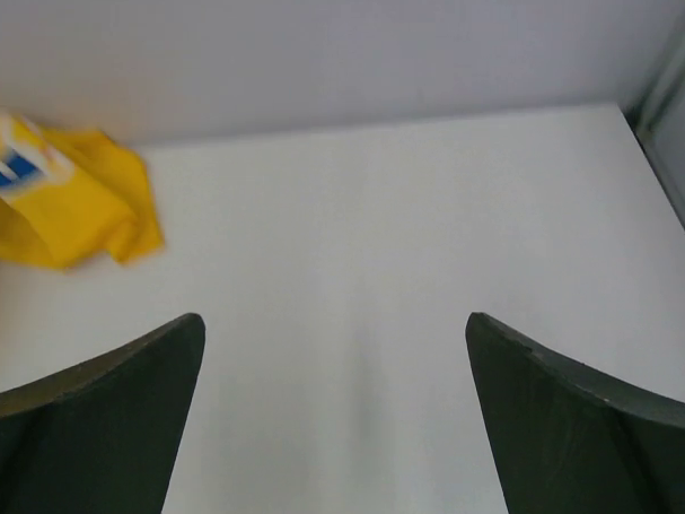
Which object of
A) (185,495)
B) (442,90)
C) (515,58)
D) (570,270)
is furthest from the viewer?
(442,90)

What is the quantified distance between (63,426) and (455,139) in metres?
0.496

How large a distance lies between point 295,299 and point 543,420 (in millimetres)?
340

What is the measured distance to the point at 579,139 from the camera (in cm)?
48.1

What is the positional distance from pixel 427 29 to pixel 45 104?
0.399 meters

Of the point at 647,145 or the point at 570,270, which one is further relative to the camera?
the point at 647,145

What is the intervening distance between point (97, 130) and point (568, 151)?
52.1 centimetres

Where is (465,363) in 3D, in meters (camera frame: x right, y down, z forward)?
(0.103, 0.089, 0.369)

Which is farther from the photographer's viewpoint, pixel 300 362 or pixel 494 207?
pixel 494 207

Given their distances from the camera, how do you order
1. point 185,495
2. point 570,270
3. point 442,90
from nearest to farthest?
1. point 185,495
2. point 570,270
3. point 442,90

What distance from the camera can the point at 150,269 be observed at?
1.523 feet

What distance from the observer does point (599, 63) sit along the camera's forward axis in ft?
1.438

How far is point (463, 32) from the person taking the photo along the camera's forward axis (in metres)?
0.406

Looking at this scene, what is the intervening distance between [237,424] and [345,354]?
0.107m

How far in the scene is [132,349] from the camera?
106 millimetres

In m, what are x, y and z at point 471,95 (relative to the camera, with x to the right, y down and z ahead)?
(0.137, -0.171, 0.467)

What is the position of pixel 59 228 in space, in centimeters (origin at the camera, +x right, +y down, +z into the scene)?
(-27.6, -2.7, 42.9)

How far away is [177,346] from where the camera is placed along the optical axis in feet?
0.414

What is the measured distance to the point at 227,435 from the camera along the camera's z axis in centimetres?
36.1

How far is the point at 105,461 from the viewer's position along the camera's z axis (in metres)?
0.088

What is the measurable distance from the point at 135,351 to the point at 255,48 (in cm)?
38.2

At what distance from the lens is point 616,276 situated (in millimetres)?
394
